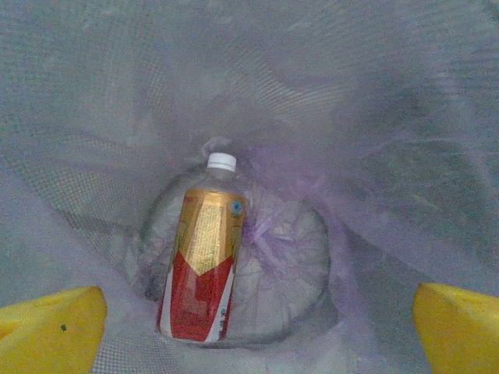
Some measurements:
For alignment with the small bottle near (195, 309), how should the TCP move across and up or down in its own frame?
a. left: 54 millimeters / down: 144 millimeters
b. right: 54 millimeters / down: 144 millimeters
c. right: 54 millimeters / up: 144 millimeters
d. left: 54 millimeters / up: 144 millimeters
a
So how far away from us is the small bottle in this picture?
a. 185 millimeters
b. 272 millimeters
b
